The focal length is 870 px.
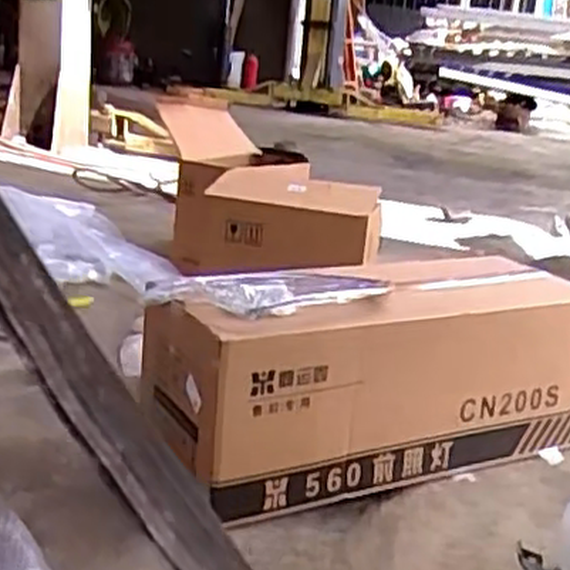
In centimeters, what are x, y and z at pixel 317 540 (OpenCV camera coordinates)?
(4.8, 37.4, 128.7)

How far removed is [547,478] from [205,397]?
62.8 cm

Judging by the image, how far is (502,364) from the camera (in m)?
1.40

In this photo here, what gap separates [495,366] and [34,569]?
75.0 centimetres

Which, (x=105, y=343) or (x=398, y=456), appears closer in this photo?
(x=398, y=456)

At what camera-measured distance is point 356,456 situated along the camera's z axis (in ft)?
4.32

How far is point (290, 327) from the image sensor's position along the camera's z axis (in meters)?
1.21

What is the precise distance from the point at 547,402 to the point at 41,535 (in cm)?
84.5

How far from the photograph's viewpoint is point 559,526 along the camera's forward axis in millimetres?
1189

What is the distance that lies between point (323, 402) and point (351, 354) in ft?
0.26

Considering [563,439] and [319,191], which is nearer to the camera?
[563,439]

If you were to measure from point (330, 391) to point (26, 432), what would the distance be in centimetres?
55.4

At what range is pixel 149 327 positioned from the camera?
1.35 meters

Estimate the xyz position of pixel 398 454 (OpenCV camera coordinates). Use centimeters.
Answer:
(17.4, 25.9, 134.9)

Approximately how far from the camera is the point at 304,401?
1236mm

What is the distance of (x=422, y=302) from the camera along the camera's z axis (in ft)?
4.30

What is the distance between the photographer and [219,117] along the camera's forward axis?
2.52 meters

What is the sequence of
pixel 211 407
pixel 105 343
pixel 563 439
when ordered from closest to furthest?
pixel 211 407
pixel 563 439
pixel 105 343

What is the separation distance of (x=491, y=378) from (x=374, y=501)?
0.876ft

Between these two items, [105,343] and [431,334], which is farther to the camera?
[105,343]

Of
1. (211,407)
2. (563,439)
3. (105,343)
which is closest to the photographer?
(211,407)

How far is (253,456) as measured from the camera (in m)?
1.24

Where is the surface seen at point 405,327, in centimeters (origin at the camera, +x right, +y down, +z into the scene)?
(17.7, 6.2, 128.4)
